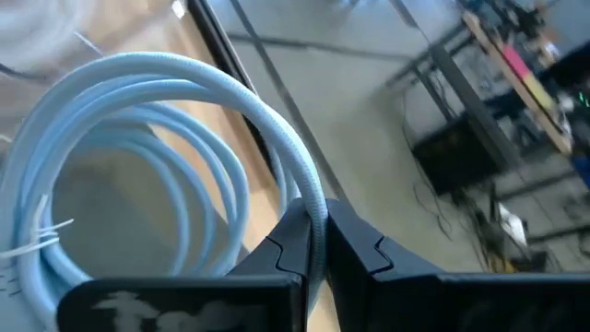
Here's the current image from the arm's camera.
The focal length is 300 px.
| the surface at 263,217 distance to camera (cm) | 31.2 |
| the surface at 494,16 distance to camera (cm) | 267.5 |
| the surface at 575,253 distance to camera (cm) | 287.5 |
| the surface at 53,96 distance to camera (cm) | 10.0 |
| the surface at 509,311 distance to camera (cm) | 3.6 |
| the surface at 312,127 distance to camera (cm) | 191.7 |
